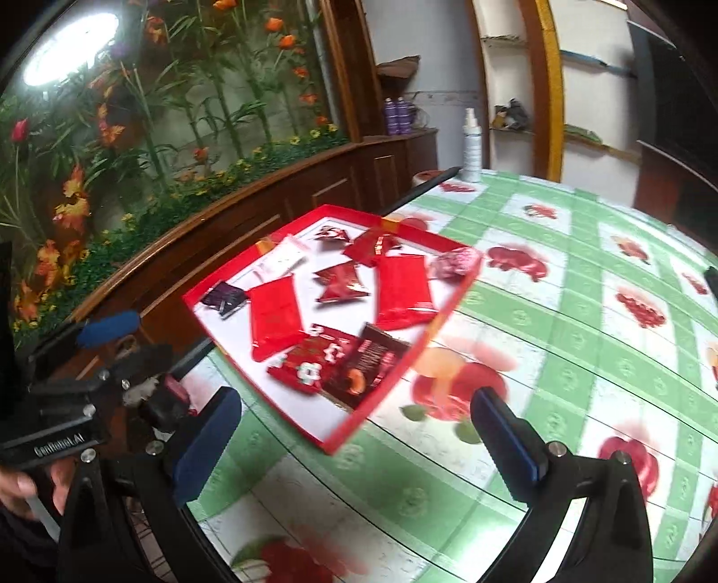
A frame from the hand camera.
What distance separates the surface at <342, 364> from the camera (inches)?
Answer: Maybe 8.9 in.
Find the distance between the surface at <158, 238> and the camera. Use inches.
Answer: It's roughly 28.1 in from the lens.
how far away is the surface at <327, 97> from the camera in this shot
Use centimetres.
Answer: Estimated at 104.0 cm.
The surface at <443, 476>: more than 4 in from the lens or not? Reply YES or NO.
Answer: YES
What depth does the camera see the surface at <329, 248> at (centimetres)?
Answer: 37.4 cm or so.
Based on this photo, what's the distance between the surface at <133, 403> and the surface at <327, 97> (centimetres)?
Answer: I get 140.9 cm.
